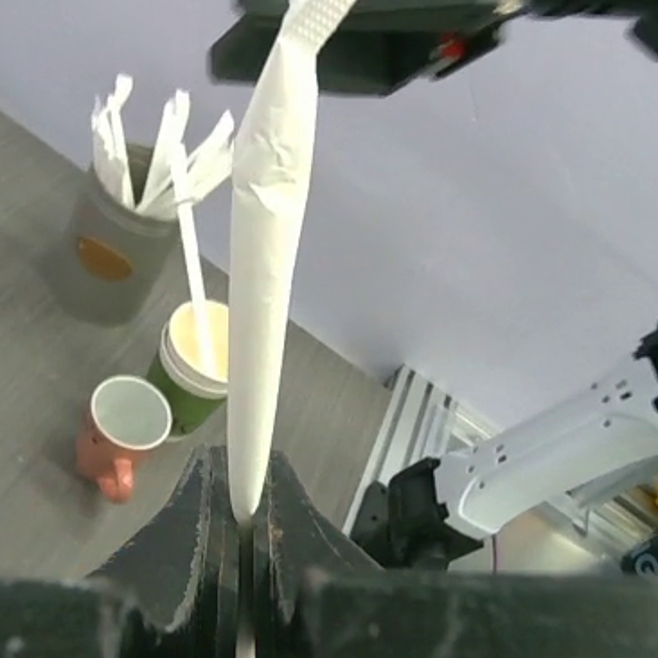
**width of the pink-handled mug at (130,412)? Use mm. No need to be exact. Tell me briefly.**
roughly 57 millimetres

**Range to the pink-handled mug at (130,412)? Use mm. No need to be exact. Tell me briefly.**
The depth is 587 millimetres.

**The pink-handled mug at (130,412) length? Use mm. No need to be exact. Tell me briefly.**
around 96 millimetres

